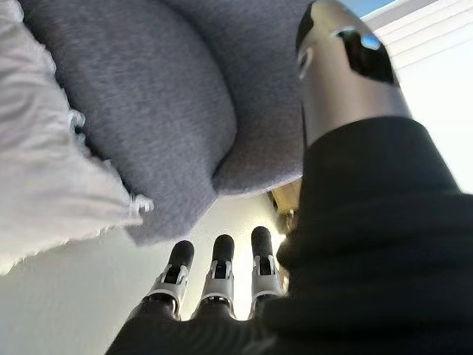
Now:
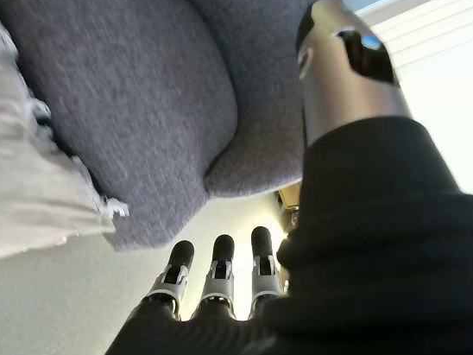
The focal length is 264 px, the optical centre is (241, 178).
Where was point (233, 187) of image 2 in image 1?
[239, 186]
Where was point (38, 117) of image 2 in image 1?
[76, 126]
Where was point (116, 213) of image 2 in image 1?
[141, 208]
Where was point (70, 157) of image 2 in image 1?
[103, 161]
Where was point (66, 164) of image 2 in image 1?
[102, 166]
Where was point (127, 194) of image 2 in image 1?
[152, 191]
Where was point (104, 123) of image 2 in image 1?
[131, 130]
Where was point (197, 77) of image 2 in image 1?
[201, 89]
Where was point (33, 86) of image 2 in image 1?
[71, 99]
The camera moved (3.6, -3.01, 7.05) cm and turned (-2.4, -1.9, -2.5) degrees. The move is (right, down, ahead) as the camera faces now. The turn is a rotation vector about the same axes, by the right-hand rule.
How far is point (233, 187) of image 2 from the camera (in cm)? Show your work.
Match in image 1: (239, 186)
Lens distortion: small
Corrected for the turn = (239, 186) rotated by (2.4, 1.9, 2.5) degrees = (248, 175)
Parallax in x = 248 - 233 = 15 px
Pixels from centre = 248 - 241 = 7 px
Depth = (focal length * move right - pixels from centre * move ahead) / parallax = (264 * 3.6 - 7 * 7.05) / 15 = (950.4 - 49.35) / 15 = 901.05 / 15 = 60.1 cm
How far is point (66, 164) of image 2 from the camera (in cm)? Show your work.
Match in image 1: (102, 166)
Lens distortion: small
Corrected for the turn = (102, 166) rotated by (2.4, 1.9, 2.5) degrees = (113, 149)
Parallax in x = 113 - 66 = 47 px
Pixels from centre = 113 - 241 = -128 px
Depth = (focal length * move right - pixels from centre * move ahead) / parallax = (264 * 3.6 - (-128) * 7.05) / 47 = (950.4 - (-902.4)) / 47 = 1852.8 / 47 = 39.4 cm
